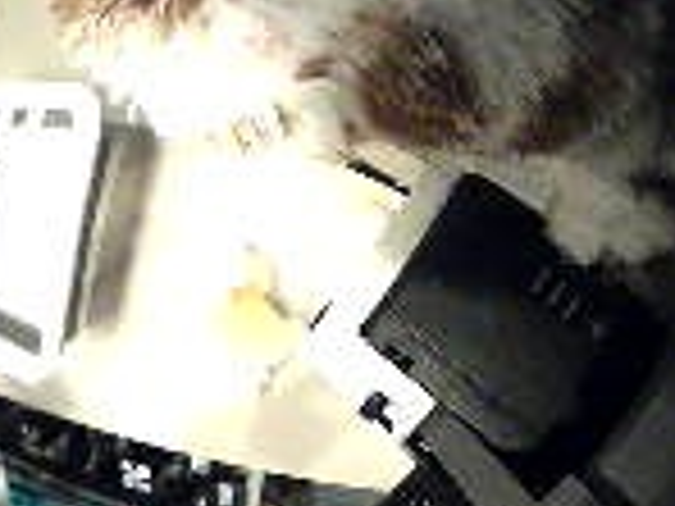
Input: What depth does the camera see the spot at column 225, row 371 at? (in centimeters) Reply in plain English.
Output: In this image, the depth of the spot at column 225, row 371 is roughly 41.7 centimeters.
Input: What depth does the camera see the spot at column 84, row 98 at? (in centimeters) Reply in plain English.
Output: In this image, the depth of the spot at column 84, row 98 is roughly 29.2 centimeters.
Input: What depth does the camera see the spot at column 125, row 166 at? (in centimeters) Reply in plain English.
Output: In this image, the depth of the spot at column 125, row 166 is roughly 41.6 centimeters.
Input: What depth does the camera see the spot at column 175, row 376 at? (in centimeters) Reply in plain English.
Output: In this image, the depth of the spot at column 175, row 376 is roughly 41.6 centimeters.
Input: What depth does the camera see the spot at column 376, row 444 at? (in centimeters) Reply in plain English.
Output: In this image, the depth of the spot at column 376, row 444 is roughly 41.9 centimeters.
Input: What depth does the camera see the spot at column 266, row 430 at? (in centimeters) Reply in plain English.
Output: In this image, the depth of the spot at column 266, row 430 is roughly 41.7 centimeters.
